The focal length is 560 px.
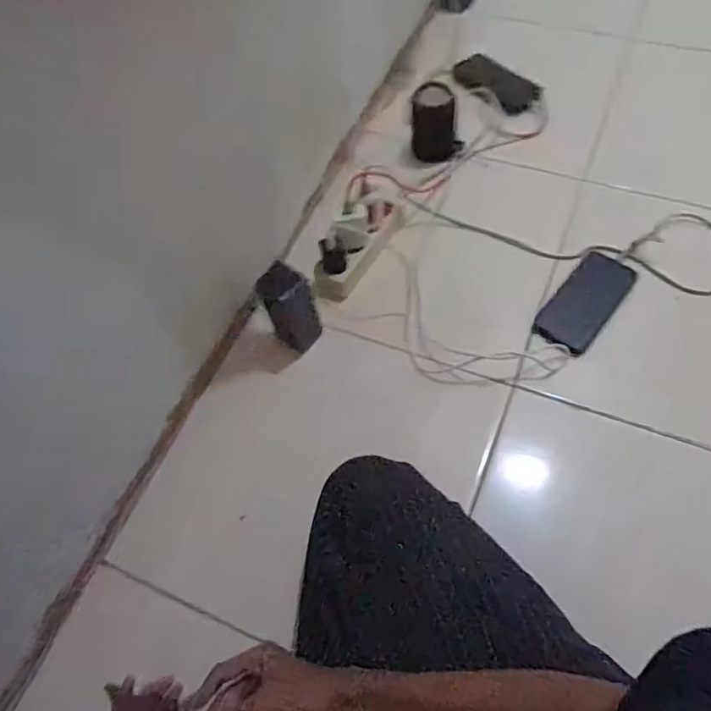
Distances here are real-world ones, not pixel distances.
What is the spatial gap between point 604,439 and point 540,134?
0.55 m

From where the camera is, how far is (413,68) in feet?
3.53

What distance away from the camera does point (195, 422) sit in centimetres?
75.4

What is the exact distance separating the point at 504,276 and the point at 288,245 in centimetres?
33.3

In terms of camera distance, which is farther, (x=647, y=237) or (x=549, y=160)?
(x=549, y=160)

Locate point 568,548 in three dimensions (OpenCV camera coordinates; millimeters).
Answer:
(255, 232, 661)

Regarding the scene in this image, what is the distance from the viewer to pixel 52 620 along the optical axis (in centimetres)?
67.1

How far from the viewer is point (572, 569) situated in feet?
2.14

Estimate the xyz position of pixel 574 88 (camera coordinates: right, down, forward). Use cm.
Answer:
(39.0, -47.5, 98.7)

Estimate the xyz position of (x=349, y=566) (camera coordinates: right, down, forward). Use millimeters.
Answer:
(-6, 204, 543)

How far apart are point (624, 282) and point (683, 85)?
457mm

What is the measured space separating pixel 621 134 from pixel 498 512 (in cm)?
67.2

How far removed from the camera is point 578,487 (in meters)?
0.68

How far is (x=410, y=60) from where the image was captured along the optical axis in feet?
3.58

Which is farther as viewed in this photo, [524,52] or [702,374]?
[524,52]

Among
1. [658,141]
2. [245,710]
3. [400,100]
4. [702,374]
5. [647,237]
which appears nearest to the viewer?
[245,710]

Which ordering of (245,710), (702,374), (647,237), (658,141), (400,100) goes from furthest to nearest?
1. (400,100)
2. (658,141)
3. (647,237)
4. (702,374)
5. (245,710)

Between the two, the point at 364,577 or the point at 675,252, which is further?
the point at 675,252

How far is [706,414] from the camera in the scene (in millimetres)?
689

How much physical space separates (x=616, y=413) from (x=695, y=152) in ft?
1.61

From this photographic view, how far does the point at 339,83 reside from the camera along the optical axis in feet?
2.93

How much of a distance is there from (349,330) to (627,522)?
42.3cm

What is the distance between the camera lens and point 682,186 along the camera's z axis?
86.9cm
